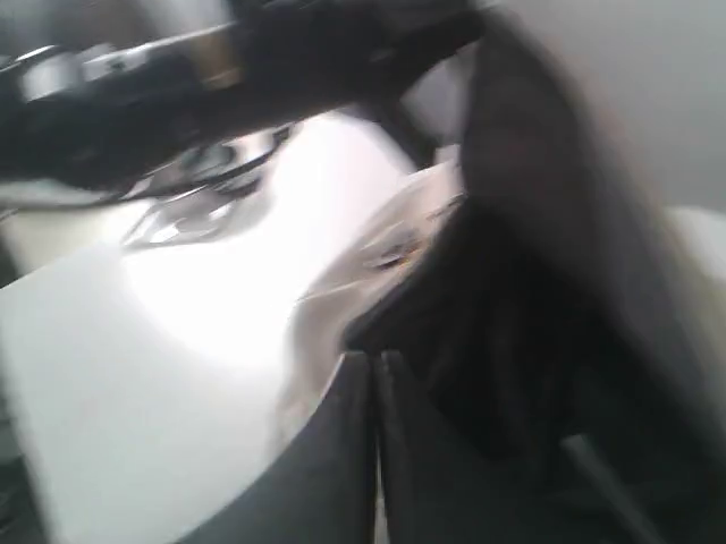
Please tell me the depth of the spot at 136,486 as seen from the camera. 48.5 cm
